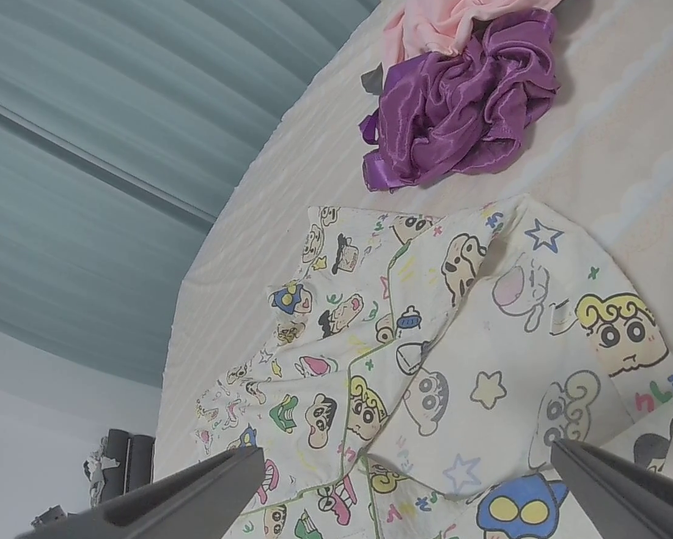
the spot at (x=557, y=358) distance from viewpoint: 13.3 cm
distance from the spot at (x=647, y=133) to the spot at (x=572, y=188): 6.5 cm
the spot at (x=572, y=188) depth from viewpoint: 16.6 cm
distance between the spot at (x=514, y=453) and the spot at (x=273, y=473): 25.6 cm
